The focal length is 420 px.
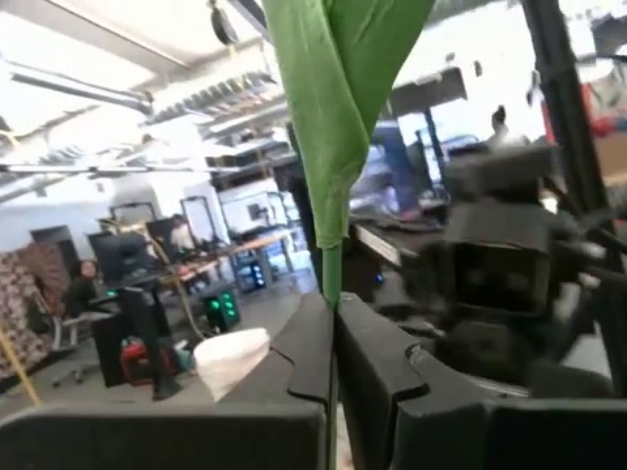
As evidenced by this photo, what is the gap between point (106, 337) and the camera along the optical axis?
414.3 cm

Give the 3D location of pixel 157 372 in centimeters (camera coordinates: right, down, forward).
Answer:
(-141.3, 124.7, 376.6)

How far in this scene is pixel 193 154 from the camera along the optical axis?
5253 mm

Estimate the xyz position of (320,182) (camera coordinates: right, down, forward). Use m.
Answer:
(0.002, -0.012, 0.095)

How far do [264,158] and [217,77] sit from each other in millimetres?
1483

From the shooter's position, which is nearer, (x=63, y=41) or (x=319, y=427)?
(x=319, y=427)

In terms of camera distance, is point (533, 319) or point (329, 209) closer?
point (329, 209)

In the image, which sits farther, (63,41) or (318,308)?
(63,41)

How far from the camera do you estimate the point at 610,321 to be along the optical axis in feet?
1.870

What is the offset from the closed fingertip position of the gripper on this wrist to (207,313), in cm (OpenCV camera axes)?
(-114.2, 82.1, 435.9)

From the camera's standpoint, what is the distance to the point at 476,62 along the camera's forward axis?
13.350 ft

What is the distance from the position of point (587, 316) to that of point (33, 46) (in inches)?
151.73

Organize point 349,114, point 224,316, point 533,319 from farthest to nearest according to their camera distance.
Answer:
1. point 224,316
2. point 533,319
3. point 349,114

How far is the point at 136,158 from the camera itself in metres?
5.065

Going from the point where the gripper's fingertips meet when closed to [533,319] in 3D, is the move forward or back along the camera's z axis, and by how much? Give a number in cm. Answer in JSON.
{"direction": "forward", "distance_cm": 10.0}

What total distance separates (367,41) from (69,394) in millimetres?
4979

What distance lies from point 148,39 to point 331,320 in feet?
13.148

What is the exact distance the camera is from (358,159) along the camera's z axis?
0.092m

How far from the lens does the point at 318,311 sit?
3.47 inches

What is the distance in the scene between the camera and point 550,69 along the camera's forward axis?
53.2 cm

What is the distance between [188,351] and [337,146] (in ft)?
13.621

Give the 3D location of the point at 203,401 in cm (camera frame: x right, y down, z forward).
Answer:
(-84.9, 127.9, 320.6)

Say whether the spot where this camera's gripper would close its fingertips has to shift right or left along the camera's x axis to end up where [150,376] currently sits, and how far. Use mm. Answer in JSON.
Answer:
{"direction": "left", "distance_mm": 1550}

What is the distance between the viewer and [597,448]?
0.036m

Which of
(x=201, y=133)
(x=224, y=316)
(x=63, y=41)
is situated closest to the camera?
(x=63, y=41)

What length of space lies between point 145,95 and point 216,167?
52.36 inches

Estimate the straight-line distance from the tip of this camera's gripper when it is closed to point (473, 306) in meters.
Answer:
0.137
